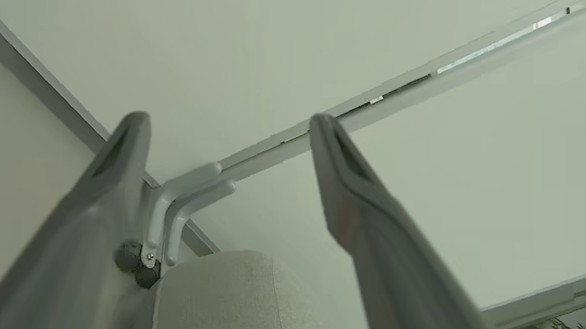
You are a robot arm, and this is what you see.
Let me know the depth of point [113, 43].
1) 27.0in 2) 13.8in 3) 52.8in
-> 1
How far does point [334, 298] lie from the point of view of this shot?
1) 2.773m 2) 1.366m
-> 2
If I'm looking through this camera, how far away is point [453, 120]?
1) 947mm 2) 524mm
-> 1
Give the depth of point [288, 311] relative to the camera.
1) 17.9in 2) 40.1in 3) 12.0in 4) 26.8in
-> 4
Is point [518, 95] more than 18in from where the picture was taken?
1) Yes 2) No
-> 1
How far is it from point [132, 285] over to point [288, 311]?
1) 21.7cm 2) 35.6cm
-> 2
